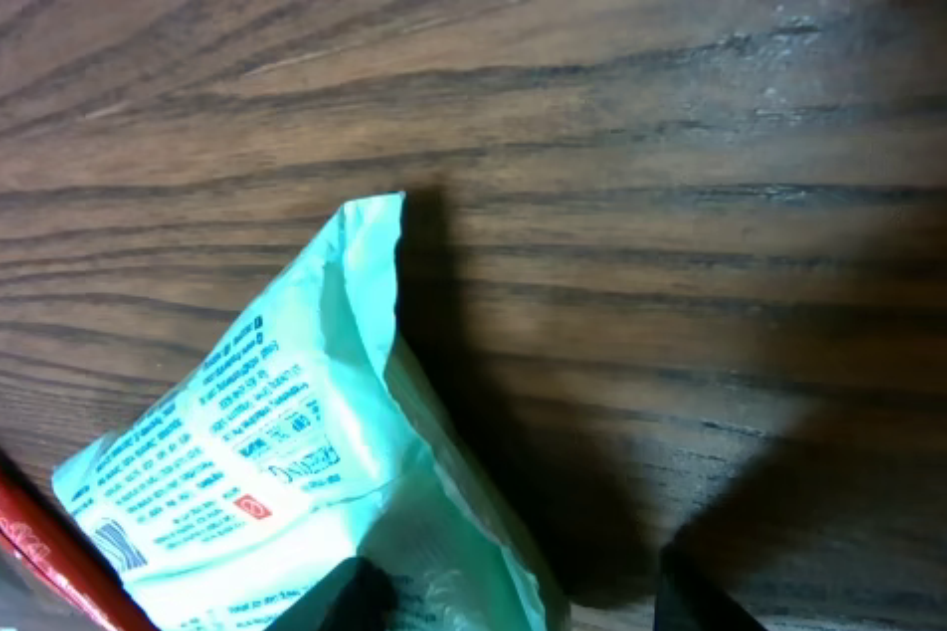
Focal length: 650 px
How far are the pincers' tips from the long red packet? 0.186 m
